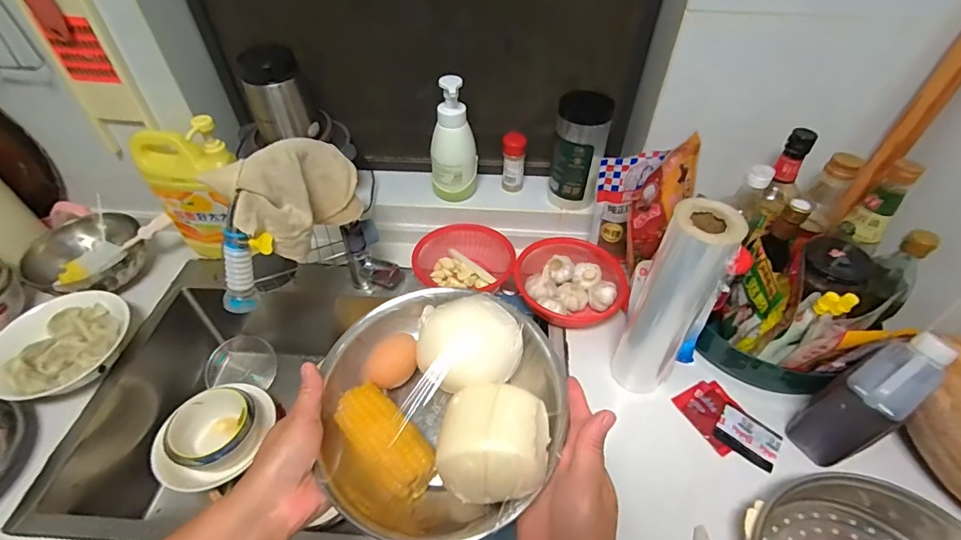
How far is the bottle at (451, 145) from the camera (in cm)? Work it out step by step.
Opposite edges: (454, 74), (453, 202)
Physical size: about 21.3 cm
Size in the image = sqrt((454 - 453)^2 + (202 - 74)^2) = 128 px
Focal length: about 450 px
Depth = focal length * physical size / size in the image = 450 * 21.3 / 128 = 74.9 cm
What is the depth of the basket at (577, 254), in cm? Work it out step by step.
Opposite edges: (514, 283), (627, 283)
Physical size: about 18.7 cm
Size in the image = 627 - 514 = 113 px
Depth = focal length * physical size / size in the image = 450 * 18.7 / 113 = 74.5 cm
